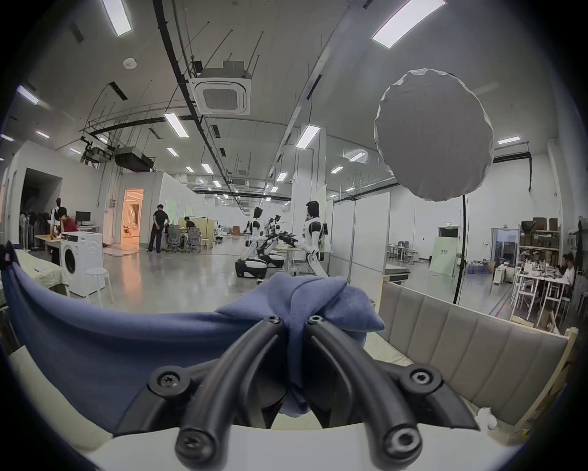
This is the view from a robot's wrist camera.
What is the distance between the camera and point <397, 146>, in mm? 929 millimeters
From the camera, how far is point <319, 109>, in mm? 4881 millimeters
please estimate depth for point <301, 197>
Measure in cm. 628.0 centimeters
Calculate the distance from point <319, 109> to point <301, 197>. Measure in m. 3.251 meters
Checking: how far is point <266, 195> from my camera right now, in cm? 849.6 centimeters
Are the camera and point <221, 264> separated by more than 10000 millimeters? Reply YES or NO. NO
